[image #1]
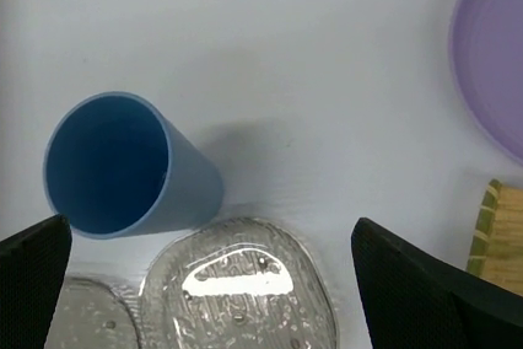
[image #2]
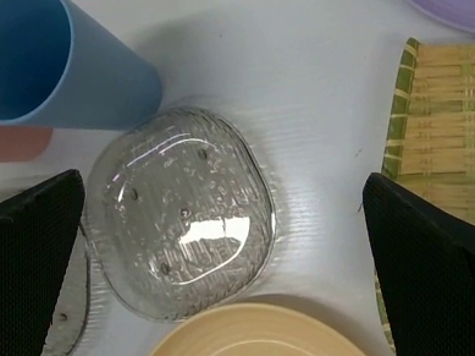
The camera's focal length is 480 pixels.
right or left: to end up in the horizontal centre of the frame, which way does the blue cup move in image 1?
Right.
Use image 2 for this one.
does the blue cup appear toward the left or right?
Left.
